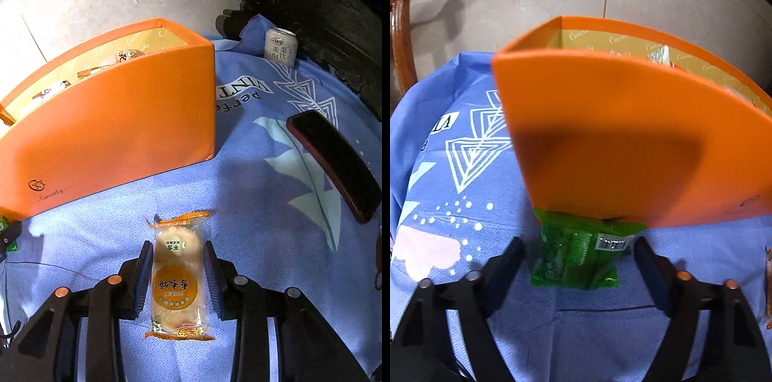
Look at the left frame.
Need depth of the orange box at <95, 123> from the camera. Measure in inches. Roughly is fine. About 4 inches.
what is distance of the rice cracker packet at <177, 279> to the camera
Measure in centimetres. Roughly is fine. About 11 centimetres.
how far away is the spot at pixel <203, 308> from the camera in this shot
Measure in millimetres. About 100 millimetres.
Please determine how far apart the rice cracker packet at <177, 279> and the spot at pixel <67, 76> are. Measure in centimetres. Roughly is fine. About 34 centimetres.
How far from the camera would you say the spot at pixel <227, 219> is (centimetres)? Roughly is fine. About 15 centimetres.
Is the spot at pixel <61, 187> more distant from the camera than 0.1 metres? Yes.
